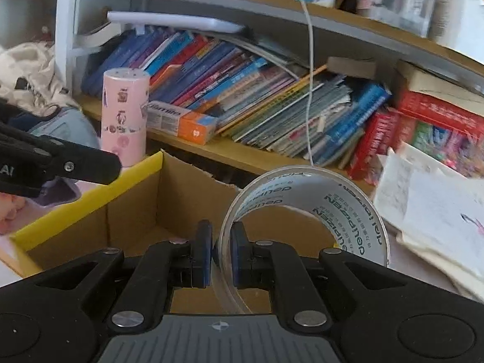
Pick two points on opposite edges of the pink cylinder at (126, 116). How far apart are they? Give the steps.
Actual size ~ 8.0 cm
Edge pixels: (101, 115), (146, 118)
Apparent size = sqrt((146 - 101)**2 + (118 - 115)**2) = 45 px
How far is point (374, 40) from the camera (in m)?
0.482
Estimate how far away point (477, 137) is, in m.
0.440
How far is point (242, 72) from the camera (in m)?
0.565
